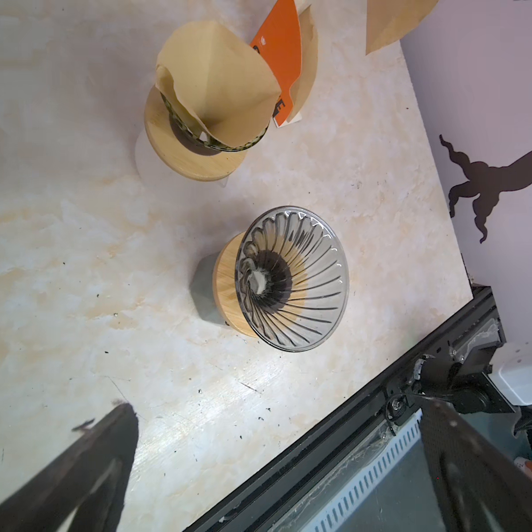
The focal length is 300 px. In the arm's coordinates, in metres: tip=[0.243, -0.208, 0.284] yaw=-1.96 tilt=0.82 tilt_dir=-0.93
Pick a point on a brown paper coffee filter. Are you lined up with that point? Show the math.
Brown paper coffee filter: pixel (215, 80)
Spot straight below the gripper: (155, 351)
Offset right in the image ≈ 0.018 m
Offset up in the image ≈ 0.230 m
Image right, in the arm's axes = (cos(yaw), sin(yaw)) = (cos(-1.96), sin(-1.96)) = (-0.379, -0.925)
Image up, in the arm's axes = (-sin(yaw), cos(yaw)) = (0.925, -0.379)
Move = offset right × image right + offset up × image up = 0.018 × (-0.379, -0.925) + 0.230 × (0.925, -0.379) = (0.206, -0.104) m
New position = tip + move = (0.243, -0.208) + (0.206, -0.104) = (0.449, -0.312) m
Length of the move = √(0.206² + (-0.104)²) = 0.231 m
Lined up (within 0.02 m)? 0.231 ≥ 0.02, so no
